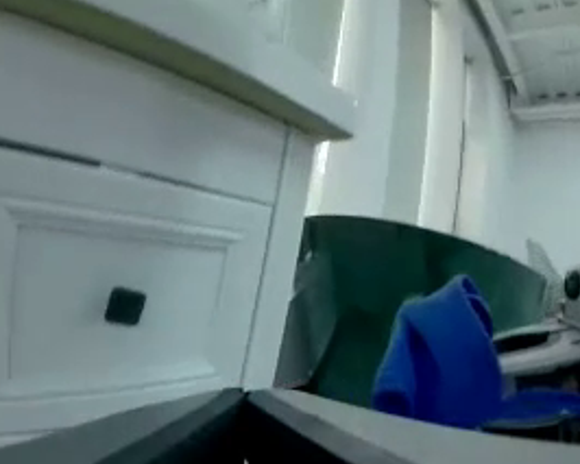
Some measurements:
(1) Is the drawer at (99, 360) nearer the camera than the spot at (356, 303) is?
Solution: Yep
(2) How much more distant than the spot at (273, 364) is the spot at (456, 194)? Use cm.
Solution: 253.0 cm
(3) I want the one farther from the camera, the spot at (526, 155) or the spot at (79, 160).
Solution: The spot at (526, 155)
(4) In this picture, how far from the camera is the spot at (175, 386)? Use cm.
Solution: 29.6 cm
